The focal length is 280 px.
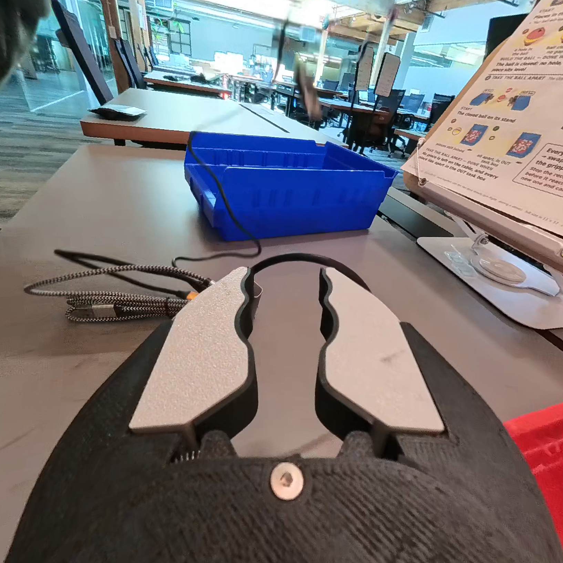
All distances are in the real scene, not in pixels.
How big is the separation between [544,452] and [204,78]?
3861mm

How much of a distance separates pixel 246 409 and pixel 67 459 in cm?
3.8

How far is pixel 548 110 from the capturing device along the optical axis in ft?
1.00

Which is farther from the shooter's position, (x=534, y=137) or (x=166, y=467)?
(x=534, y=137)

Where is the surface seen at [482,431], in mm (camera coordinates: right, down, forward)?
(45, 34, 61)

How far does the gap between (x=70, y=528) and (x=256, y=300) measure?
234mm

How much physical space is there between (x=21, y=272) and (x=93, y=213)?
150mm

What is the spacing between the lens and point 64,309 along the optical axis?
0.829 feet

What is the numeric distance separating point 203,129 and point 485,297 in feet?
2.69

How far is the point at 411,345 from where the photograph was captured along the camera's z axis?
3.26 inches

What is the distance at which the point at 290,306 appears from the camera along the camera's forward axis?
0.30 metres

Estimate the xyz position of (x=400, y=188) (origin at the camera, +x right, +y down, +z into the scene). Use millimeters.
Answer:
(1542, -1192, 3578)

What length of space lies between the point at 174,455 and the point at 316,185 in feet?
1.24

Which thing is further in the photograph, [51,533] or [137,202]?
[137,202]

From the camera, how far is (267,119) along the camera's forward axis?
3.984 feet

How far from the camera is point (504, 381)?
0.812 ft

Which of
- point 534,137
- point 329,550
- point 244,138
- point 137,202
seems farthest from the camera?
point 244,138

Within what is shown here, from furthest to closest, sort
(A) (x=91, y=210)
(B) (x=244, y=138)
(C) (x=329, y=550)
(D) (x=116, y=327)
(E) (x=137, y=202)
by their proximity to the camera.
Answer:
1. (B) (x=244, y=138)
2. (E) (x=137, y=202)
3. (A) (x=91, y=210)
4. (D) (x=116, y=327)
5. (C) (x=329, y=550)

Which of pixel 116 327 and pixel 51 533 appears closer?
pixel 51 533

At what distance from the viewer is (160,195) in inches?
19.61

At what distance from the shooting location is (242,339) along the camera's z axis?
0.09 m

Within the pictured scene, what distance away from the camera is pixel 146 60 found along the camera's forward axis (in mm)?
4770

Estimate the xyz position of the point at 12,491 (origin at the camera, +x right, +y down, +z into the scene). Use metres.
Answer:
(-0.141, 0.110, 0.145)
